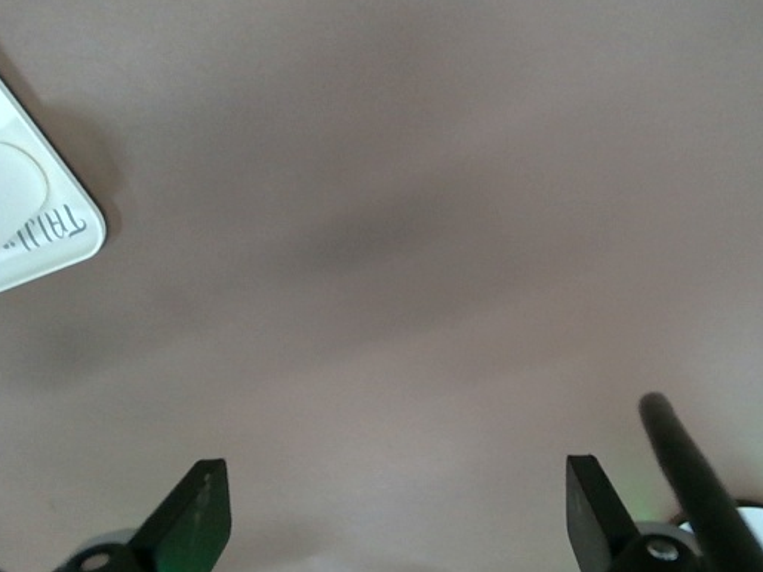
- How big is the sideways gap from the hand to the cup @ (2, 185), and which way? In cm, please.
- 27.9 cm left
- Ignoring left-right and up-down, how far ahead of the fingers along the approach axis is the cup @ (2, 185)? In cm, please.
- 23.4 cm
